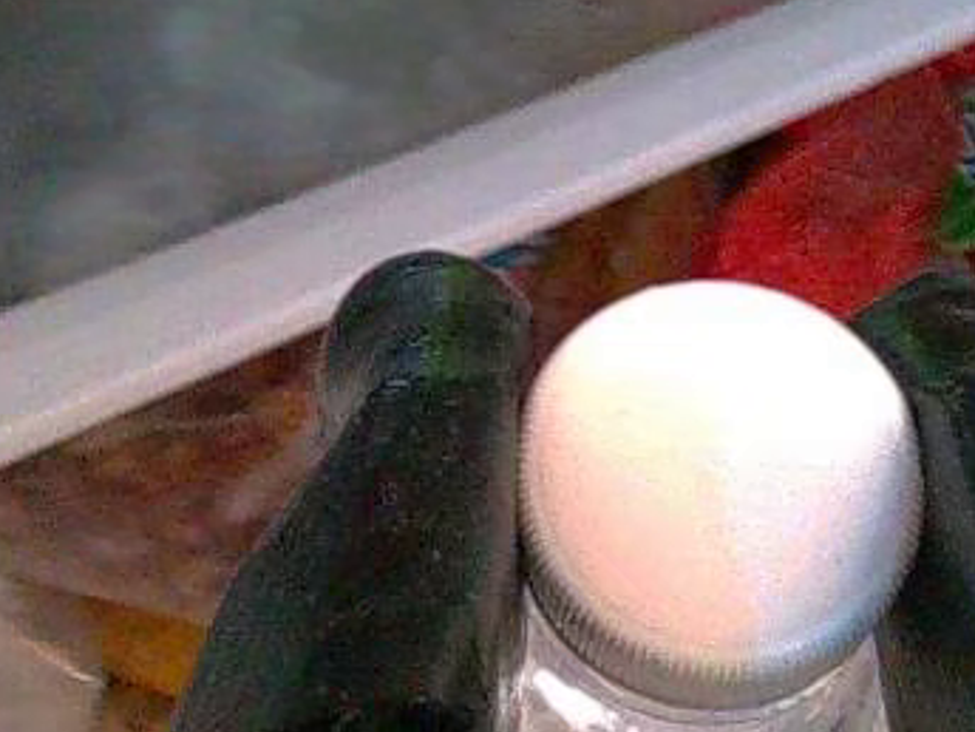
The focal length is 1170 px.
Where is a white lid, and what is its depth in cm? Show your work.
Location: (718, 461)
Endpoints: (721, 282), (721, 705)
Apparent size = 705 - 282 = 423 px
Real size ≈ 2.8 cm
Distance = focal length * real size / apparent size = 1170 * 2.8 / 423 = 7.7 cm
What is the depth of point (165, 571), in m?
0.29
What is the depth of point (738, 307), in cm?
8.1
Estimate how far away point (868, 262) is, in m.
0.41
